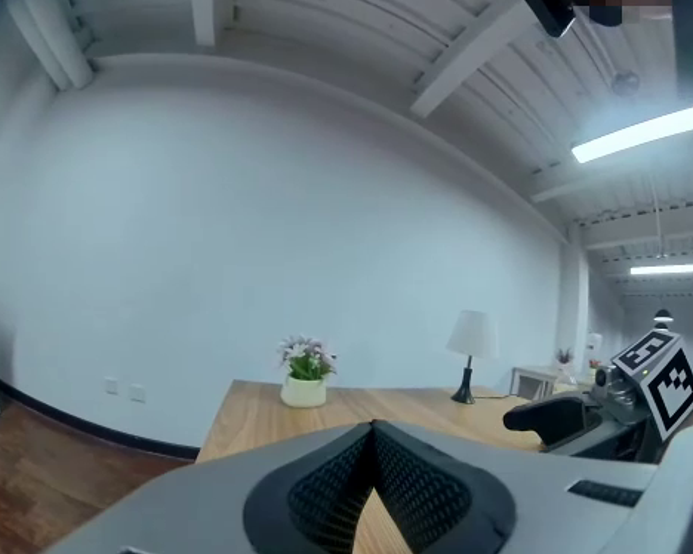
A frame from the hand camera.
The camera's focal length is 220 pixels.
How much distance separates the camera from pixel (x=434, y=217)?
1.64 meters

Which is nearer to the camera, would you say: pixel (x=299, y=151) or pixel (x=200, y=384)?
pixel (x=200, y=384)

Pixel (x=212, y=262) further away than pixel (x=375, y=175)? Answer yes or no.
no

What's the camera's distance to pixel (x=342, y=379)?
1.32 meters

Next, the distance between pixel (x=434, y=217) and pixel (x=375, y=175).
0.55 meters

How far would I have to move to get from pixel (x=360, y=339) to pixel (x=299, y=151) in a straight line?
1.27 meters

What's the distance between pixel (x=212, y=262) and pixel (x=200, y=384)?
0.68 meters

